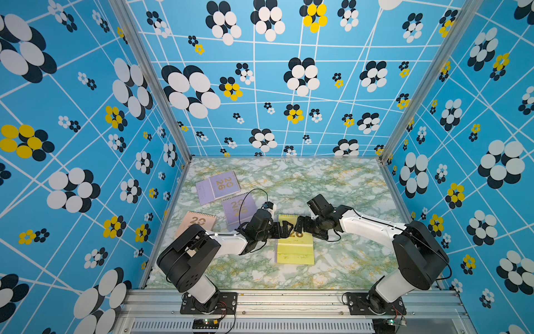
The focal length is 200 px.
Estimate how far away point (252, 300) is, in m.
0.772
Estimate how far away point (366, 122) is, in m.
1.090
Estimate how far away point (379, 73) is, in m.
0.893
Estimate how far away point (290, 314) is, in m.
0.739
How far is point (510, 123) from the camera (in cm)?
59.8
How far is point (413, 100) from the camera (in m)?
0.958
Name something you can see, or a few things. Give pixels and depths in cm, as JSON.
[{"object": "green calendar", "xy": [298, 248], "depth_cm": 87.1}, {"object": "aluminium front rail", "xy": [259, 311], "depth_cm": 74.5}, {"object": "pink calendar", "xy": [207, 221], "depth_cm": 95.8}]
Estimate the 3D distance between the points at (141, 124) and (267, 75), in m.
0.574
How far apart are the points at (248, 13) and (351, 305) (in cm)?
111.9
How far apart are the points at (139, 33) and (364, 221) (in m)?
1.026
